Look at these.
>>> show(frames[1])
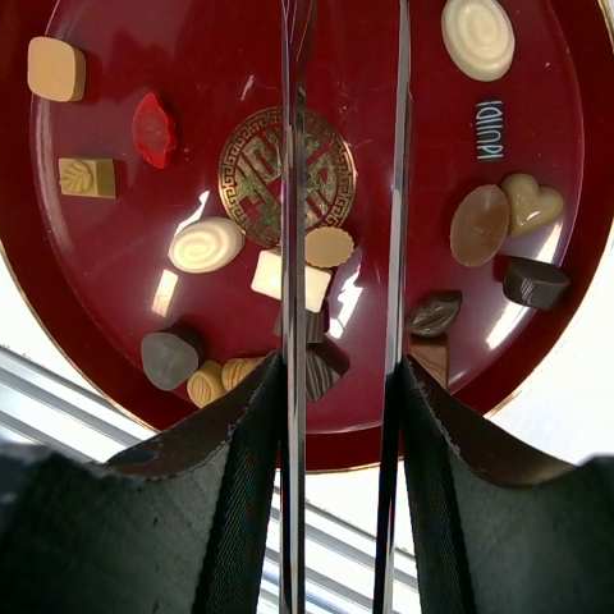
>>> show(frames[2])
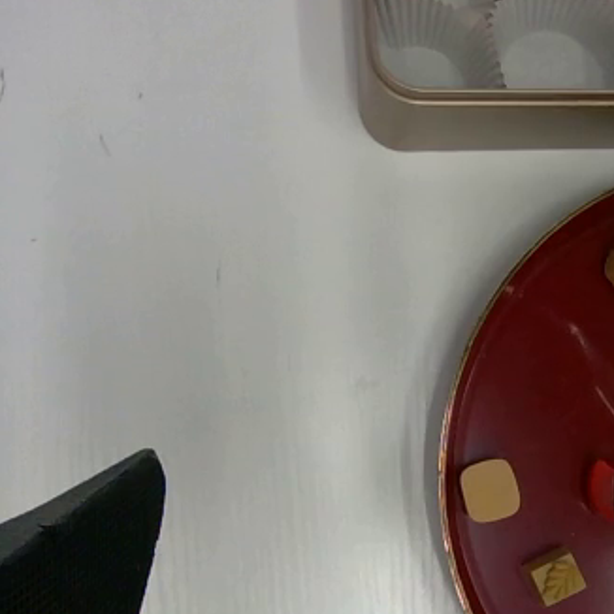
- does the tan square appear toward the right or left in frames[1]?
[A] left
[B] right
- [A]
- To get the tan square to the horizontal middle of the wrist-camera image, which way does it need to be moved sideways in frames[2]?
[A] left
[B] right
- [A]
